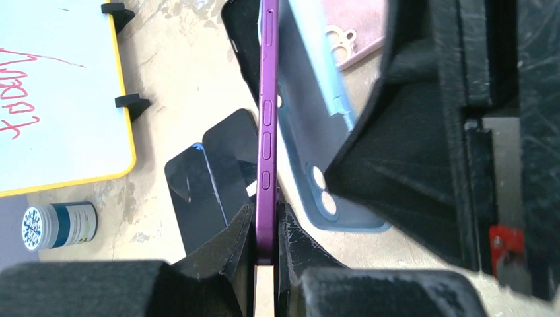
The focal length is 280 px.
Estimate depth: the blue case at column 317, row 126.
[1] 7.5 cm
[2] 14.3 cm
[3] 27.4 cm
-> [2] 14.3 cm
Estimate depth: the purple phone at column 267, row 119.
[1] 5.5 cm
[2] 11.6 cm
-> [2] 11.6 cm
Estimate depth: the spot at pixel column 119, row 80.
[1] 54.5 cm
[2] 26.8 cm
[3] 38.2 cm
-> [3] 38.2 cm
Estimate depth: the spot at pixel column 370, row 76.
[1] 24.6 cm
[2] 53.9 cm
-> [1] 24.6 cm
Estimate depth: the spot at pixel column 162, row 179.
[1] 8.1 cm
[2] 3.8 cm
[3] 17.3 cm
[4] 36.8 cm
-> [4] 36.8 cm
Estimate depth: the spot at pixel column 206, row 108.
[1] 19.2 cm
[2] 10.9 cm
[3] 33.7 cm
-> [3] 33.7 cm
